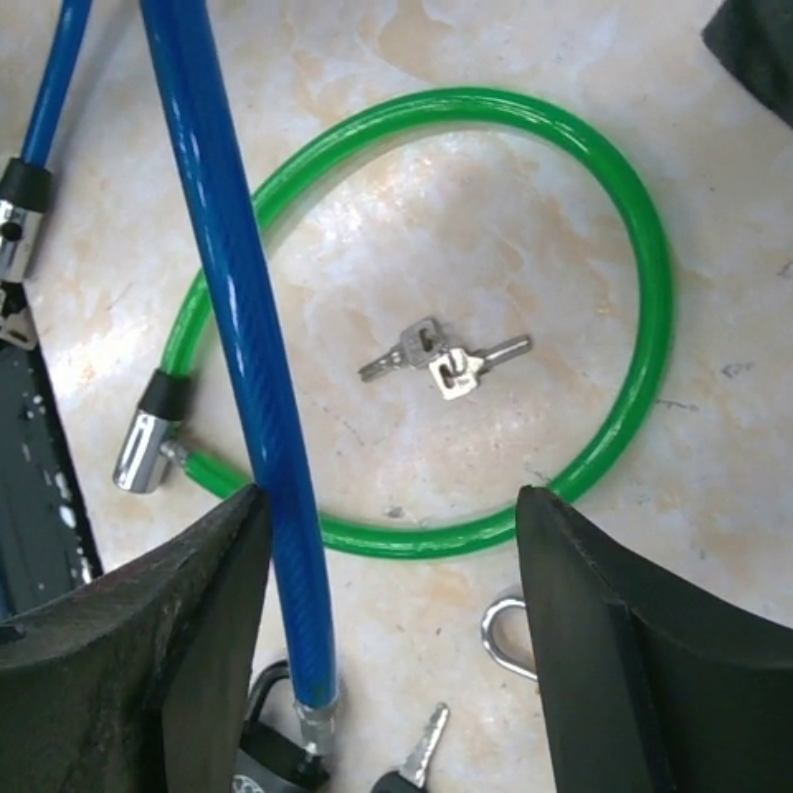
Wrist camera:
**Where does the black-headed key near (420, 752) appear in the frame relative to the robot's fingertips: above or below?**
below

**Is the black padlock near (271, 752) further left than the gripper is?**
yes

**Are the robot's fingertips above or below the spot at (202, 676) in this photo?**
above

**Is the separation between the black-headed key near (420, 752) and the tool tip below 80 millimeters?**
no

